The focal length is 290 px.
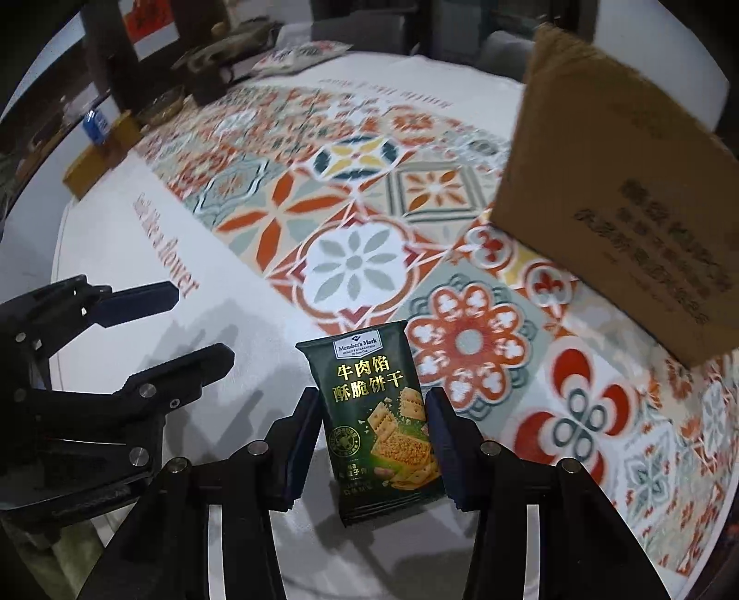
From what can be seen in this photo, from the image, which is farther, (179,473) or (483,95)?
(483,95)

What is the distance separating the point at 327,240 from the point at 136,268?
21.8 centimetres

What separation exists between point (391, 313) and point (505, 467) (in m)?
0.121

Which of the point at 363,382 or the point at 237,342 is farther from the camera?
the point at 237,342

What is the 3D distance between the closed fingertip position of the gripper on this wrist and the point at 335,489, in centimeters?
6.1

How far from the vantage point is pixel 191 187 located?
0.269 metres

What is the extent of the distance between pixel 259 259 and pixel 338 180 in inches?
4.03

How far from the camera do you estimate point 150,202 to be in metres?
0.274

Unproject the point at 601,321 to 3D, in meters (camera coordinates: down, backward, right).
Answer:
(0.002, -0.159, 0.166)

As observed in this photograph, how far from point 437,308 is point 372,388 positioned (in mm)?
81

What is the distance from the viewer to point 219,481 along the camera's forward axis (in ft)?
0.205

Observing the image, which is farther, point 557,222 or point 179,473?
point 557,222

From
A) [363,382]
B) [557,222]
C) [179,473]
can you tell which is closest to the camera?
[179,473]

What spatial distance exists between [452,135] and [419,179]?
10.3 centimetres

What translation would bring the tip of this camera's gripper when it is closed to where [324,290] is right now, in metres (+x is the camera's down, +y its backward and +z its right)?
(-0.055, -0.057, -0.034)

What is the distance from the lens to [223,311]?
186mm

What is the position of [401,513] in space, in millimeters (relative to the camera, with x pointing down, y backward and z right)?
(104, -125, 14)

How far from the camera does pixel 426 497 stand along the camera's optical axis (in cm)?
9.9

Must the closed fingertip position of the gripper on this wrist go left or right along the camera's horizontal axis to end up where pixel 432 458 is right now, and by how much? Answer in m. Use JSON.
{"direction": "right", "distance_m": 0.022}

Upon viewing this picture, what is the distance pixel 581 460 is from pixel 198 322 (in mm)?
278

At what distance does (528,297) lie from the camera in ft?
0.564

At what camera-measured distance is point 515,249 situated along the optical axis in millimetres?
189

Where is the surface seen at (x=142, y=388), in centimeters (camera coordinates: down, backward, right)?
(2.6, -7.5, -8.3)

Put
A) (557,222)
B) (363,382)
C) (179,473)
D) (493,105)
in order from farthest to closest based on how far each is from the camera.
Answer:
(493,105) → (557,222) → (363,382) → (179,473)

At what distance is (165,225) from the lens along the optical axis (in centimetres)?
24.4

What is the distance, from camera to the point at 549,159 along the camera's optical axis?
118 mm

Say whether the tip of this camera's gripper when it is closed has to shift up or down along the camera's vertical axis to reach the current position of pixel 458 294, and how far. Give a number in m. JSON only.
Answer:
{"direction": "up", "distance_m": 0.051}
